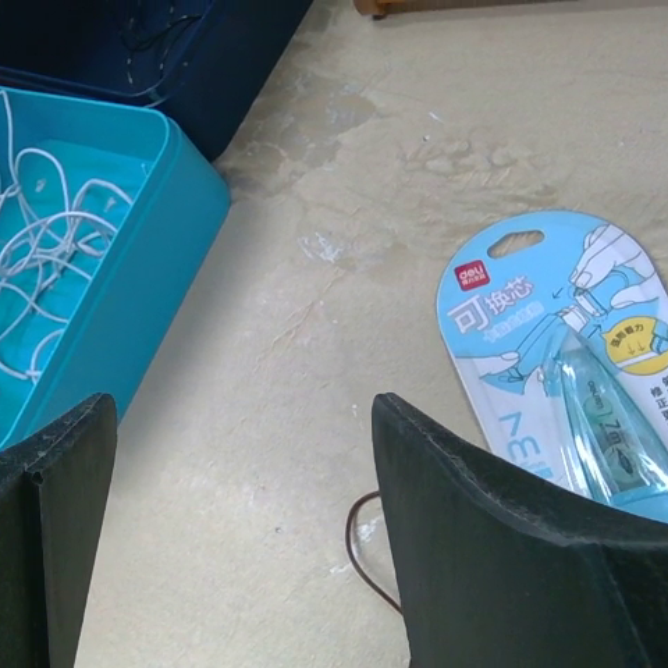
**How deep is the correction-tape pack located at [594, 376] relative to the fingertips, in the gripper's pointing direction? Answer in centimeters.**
Around 3.8cm

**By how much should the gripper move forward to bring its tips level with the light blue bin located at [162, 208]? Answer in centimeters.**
Around 14.4cm

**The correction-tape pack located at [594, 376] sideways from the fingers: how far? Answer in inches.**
Right: 4.7in

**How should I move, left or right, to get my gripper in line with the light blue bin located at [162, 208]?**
Left

